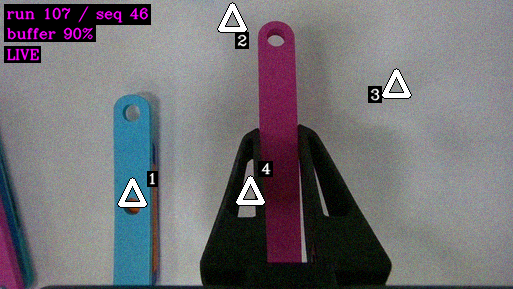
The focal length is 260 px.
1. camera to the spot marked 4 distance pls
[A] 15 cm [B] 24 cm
[A] 15 cm
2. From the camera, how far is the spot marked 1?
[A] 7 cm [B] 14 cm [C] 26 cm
[B] 14 cm
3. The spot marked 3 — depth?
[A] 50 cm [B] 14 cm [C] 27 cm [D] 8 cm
[B] 14 cm
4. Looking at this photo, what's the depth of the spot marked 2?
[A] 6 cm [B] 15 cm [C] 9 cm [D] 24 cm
[B] 15 cm
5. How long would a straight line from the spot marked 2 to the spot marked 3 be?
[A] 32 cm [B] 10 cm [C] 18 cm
[B] 10 cm
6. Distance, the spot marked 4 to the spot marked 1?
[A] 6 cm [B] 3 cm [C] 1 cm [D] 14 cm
[A] 6 cm
